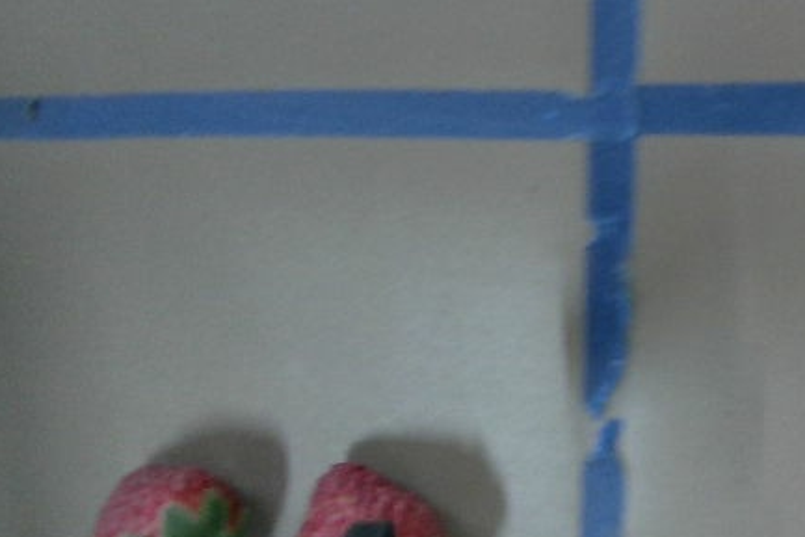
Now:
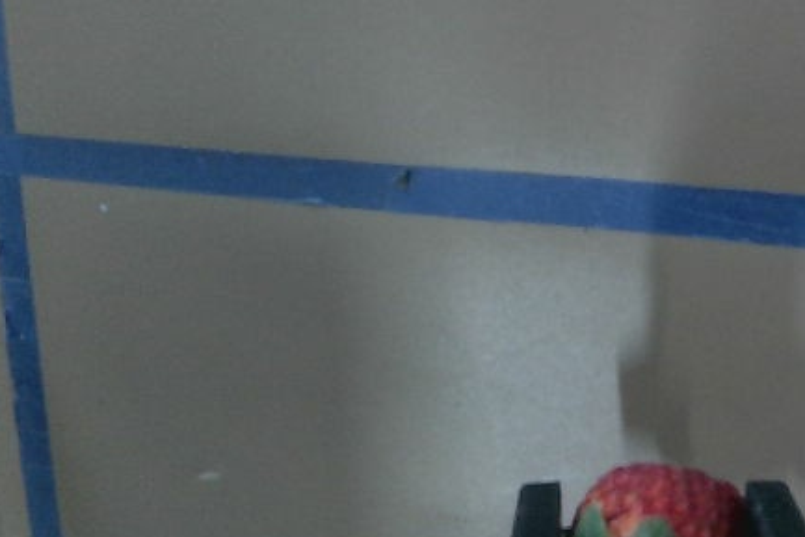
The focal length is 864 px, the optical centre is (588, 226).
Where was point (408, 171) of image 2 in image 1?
[34, 102]
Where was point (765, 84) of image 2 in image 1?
[291, 0]
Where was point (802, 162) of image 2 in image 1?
[326, 63]
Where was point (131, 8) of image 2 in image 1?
out of view
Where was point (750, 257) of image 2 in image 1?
[299, 149]
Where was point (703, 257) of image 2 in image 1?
[264, 152]
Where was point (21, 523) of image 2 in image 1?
out of view
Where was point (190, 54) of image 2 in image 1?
out of view
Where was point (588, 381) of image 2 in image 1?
[190, 274]
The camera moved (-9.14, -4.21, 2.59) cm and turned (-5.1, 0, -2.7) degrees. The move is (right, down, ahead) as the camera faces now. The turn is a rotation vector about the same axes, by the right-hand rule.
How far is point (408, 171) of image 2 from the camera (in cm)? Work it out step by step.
Same point in image 1: (34, 102)
Lens distortion: small
With the camera's turn undone = (34, 102) rotated by (5.1, 0, 2.7) degrees = (32, -4)
Disparity in x = 32 - 408 = -376 px
Pixels from centre = 32 - 588 = -556 px
Depth = (focal length * move right - pixels from centre * move ahead) / disparity = (864 * (-9.14) - (-556) * 2.59) / (-376) = (-7896.96 - (-1440.04)) / (-376) = -6456.92 / (-376) = 17.2 cm
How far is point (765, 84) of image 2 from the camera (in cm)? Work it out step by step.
Same point in image 1: (291, 0)
Lens distortion: small
With the camera's turn undone = (291, 0) rotated by (5.1, 0, 2.7) degrees = (296, -99)
Disparity in x = 296 - 765 = -469 px
Pixels from centre = 296 - 588 = -292 px
Depth = (focal length * move right - pixels from centre * move ahead) / disparity = (864 * (-9.14) - (-292) * 2.59) / (-469) = (-7896.96 - (-756.28)) / (-469) = -7140.68 / (-469) = 15.2 cm
